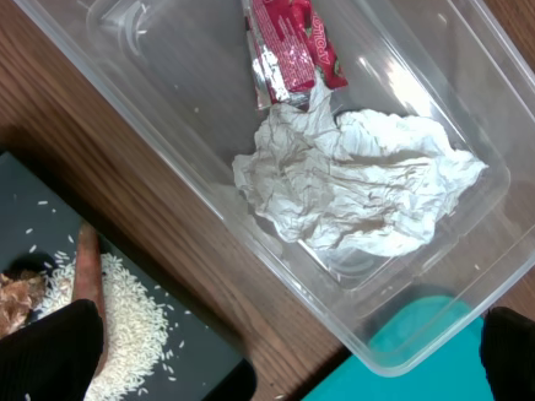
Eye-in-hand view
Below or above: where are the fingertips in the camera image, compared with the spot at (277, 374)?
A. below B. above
B
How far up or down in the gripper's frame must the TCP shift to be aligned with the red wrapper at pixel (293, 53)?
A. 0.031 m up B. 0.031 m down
A
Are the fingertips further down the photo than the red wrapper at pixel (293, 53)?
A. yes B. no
A
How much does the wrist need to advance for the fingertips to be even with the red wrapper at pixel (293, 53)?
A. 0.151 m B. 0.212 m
B
